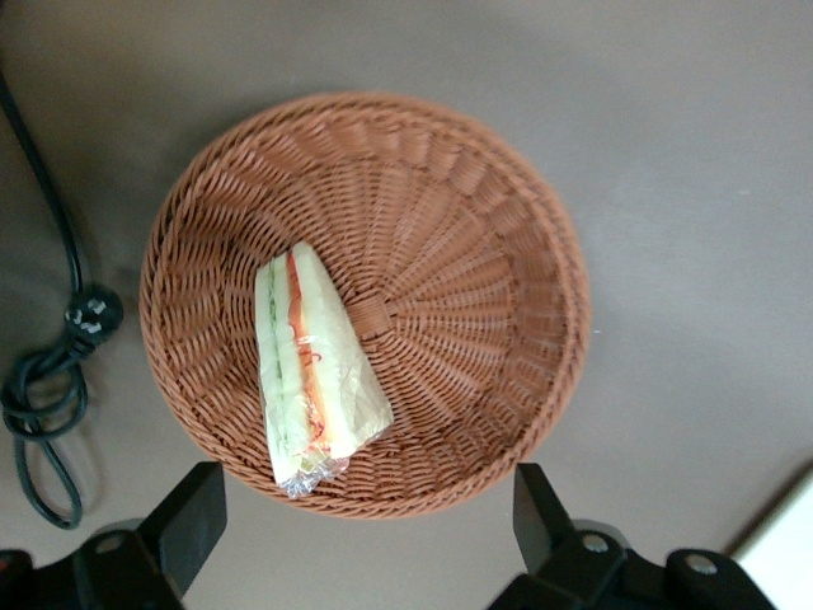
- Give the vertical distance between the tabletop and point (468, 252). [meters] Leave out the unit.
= 0.016
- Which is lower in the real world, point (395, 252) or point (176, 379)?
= point (395, 252)
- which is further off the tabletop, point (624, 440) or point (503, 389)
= point (503, 389)
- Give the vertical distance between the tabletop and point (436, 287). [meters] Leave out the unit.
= 0.020
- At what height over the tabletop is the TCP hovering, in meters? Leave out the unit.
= 0.215
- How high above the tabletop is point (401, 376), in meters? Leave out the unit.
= 0.017
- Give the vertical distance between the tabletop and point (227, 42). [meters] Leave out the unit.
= 0.000
